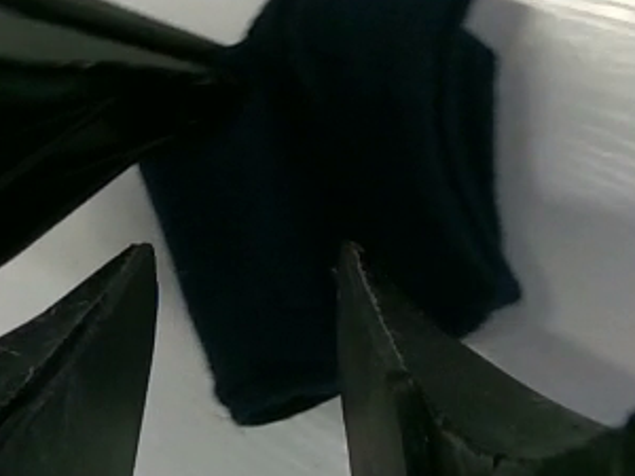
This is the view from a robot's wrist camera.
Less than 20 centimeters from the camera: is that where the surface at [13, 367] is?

yes

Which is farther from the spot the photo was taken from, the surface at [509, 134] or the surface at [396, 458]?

The surface at [509, 134] is further away.

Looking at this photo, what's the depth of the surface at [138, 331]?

Approximately 13.7 centimeters.

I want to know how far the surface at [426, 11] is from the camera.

16.8 centimeters from the camera.

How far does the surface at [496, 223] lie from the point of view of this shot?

It's roughly 17.8 centimeters from the lens.

